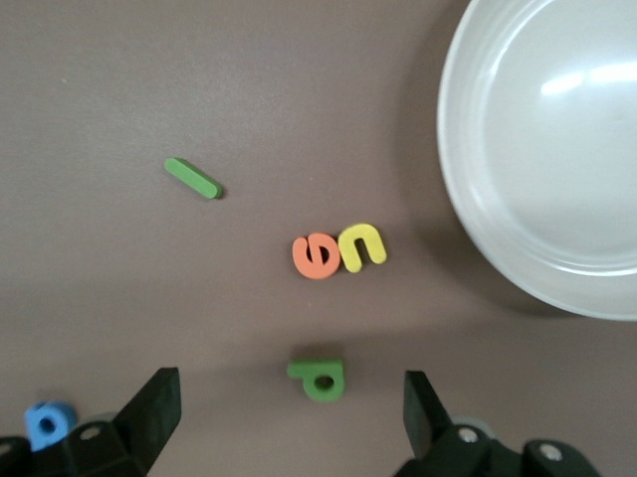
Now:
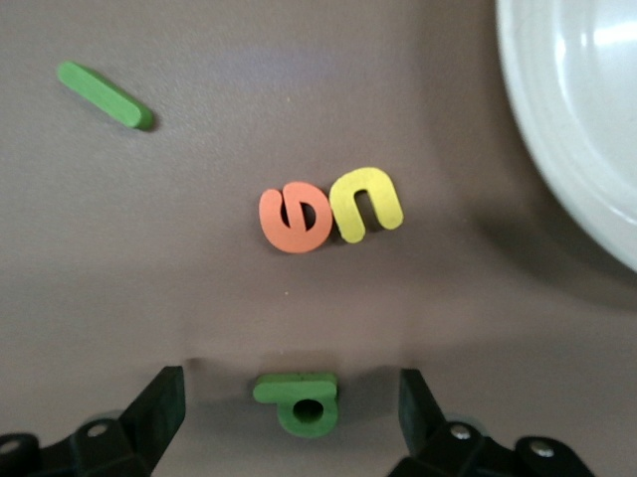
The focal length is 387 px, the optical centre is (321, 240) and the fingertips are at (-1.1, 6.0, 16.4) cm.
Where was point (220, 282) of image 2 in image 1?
[265, 298]
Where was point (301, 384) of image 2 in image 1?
[319, 365]
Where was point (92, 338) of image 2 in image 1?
[177, 334]
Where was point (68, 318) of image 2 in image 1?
[161, 321]
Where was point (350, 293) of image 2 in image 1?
[352, 304]
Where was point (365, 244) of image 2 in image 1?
[361, 272]
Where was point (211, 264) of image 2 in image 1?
[260, 286]
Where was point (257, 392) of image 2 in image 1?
[289, 370]
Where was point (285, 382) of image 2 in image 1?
[308, 363]
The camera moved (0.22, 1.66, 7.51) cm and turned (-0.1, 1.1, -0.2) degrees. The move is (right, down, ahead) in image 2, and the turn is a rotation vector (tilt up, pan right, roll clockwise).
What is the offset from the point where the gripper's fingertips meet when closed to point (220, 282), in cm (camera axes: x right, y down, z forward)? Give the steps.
Same point in image 1: (265, 298)
Lens distortion: small
With the camera's turn undone = (265, 298) rotated by (0.1, -1.1, 0.2) degrees = (257, 297)
Parallax in x = 257 - 220 = 37 px
Pixels from centre = 257 - 321 = -64 px
Depth = (focal length * move right - pixels from centre * move ahead) / parallax = (387 * 0.22 - (-64) * 7.51) / 37 = (85.14 - (-480.64)) / 37 = 565.78 / 37 = 15.3 cm
Right of the camera = (x - centre x) * depth / focal length = (220 - 321) * 15.3 / 387 = -4.0 cm
Down from the camera = (y - centre y) * depth / focal length = (282 - 240) * 15.3 / 387 = 1.7 cm
From the fingertips = (right, down, depth) - fingertips = (-4.0, 1.7, 15.3) - (-1.1, 6.0, 16.4) = (-2.9, -4.3, -1.1) cm
Would closing now pinch that exact spot? no
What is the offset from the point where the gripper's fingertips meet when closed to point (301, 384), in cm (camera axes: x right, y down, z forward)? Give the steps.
Same point in image 1: (319, 365)
Lens distortion: small, but the parallax is too slight for a reliable depth
Depth by eye: about 14.8 cm
Right of the camera = (x - centre x) * depth / focal length = (301 - 321) * 14.8 / 387 = -0.8 cm
Down from the camera = (y - centre y) * depth / focal length = (384 - 240) * 14.8 / 387 = 5.5 cm
From the fingertips = (right, down, depth) - fingertips = (-0.8, 5.5, 14.8) - (-1.1, 6.0, 16.4) = (0.3, -0.5, -1.6) cm
Would closing now pinch that exact spot? yes
